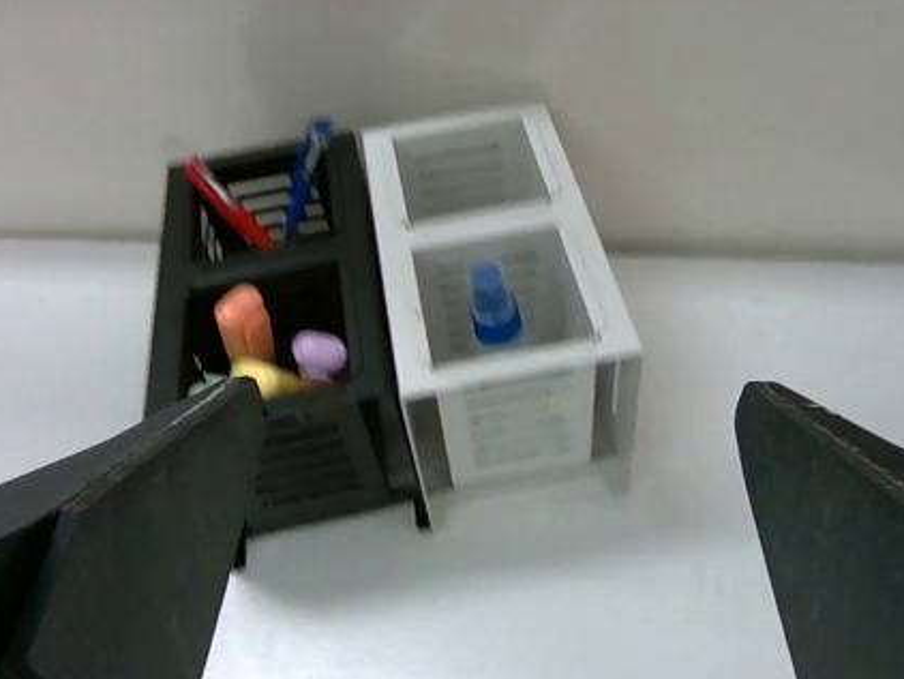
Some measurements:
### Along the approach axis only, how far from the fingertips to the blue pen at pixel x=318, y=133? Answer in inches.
That'd be 11.3 in.

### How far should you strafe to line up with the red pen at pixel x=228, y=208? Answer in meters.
0.149 m left, roughly.

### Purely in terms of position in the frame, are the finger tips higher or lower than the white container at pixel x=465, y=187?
The finger tips are lower in the frame.

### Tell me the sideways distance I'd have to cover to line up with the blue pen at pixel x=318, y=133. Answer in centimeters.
That's 9.9 cm left.

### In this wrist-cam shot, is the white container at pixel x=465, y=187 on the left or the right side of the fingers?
Going by the photo, left.

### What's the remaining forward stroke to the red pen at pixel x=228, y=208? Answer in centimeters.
Close to 25.5 cm.

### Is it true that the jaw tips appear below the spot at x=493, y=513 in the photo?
Nope.

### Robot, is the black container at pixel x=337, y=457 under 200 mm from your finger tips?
nope

